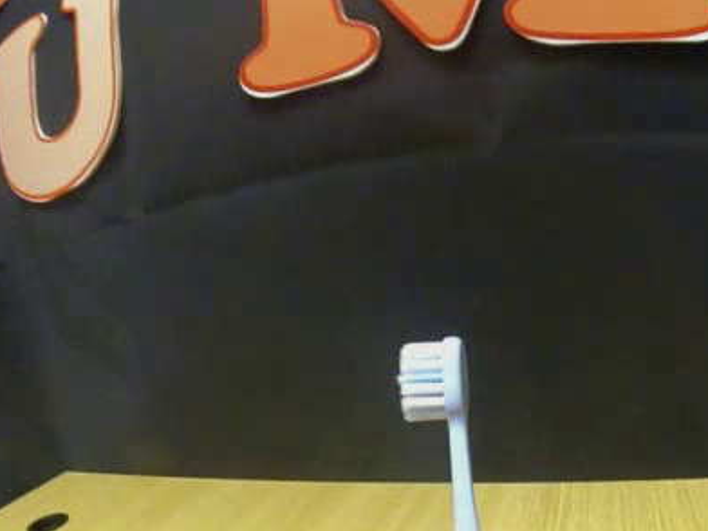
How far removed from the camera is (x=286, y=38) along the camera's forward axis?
47.1 centimetres

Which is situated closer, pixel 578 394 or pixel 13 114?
pixel 578 394

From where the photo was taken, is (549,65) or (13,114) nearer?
(549,65)

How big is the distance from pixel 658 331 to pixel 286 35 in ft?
1.30

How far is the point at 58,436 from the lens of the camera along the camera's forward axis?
0.58 m

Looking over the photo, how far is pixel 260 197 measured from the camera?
0.49m

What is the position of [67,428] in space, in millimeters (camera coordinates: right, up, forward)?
(-320, -174, 583)

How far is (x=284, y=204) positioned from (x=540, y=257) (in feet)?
0.67

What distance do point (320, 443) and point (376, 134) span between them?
0.987 feet

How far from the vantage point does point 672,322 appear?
1.277 feet

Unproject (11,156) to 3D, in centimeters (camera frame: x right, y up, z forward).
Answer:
(-39.5, 18.6, 61.6)

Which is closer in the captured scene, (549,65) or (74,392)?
(549,65)

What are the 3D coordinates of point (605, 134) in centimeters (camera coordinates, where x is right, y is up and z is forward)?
(16.8, 11.8, 39.4)

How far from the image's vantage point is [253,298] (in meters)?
0.51

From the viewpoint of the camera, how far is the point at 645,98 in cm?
38.1

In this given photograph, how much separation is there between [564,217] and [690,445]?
222 mm

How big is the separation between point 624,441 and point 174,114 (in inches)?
19.51

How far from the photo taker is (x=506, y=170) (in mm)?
423

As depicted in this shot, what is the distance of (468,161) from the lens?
0.43 meters

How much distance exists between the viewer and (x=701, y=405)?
38.4cm

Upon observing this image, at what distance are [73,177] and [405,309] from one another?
0.39 metres
